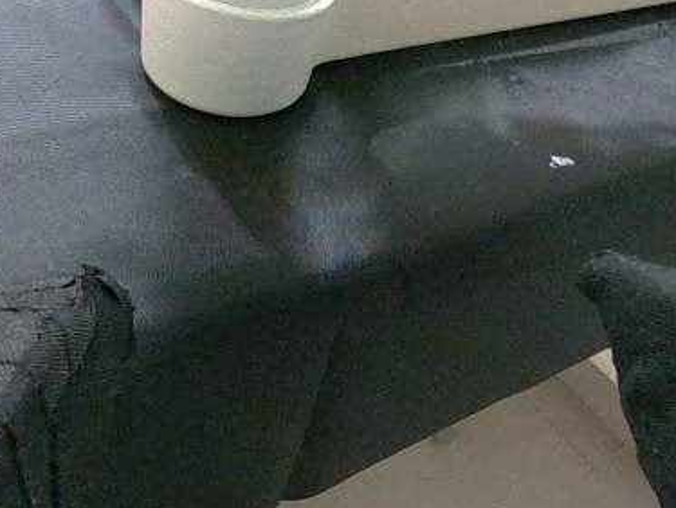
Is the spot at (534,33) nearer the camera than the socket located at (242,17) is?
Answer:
Nope.
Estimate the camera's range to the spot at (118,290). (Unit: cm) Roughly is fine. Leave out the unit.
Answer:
10
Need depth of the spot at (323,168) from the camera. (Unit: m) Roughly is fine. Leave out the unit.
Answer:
0.20
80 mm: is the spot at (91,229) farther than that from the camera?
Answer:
Yep.
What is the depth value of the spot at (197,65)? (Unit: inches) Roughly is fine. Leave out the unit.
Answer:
8
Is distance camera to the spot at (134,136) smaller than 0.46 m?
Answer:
Yep.
